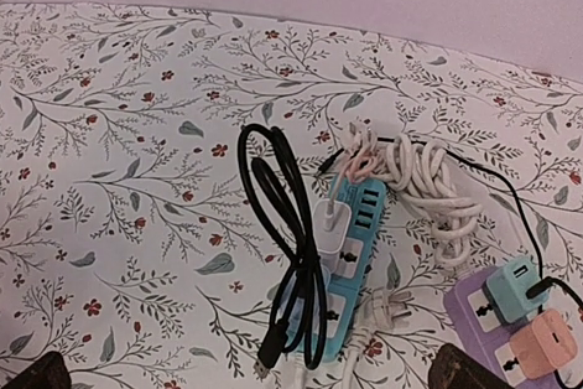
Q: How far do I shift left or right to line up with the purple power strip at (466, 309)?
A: Right 16.9cm
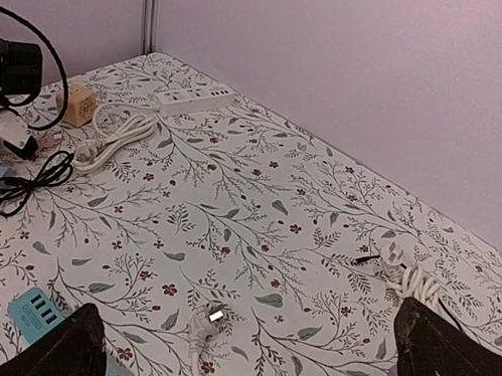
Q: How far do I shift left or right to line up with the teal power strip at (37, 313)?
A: Left 21.5cm
